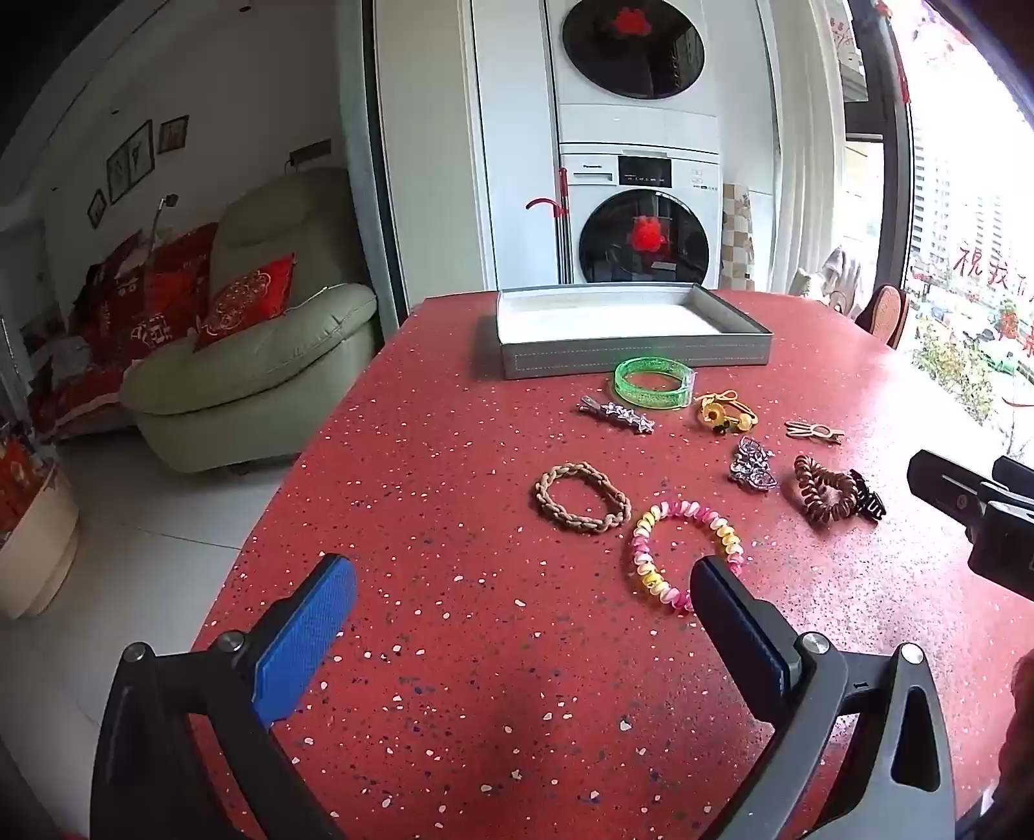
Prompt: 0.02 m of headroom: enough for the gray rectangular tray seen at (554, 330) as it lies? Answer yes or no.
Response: no

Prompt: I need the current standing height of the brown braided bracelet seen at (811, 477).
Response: 0.023 m

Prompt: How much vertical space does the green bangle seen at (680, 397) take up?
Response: 0.016 m

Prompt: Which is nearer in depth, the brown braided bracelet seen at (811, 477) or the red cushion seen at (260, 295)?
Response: the brown braided bracelet

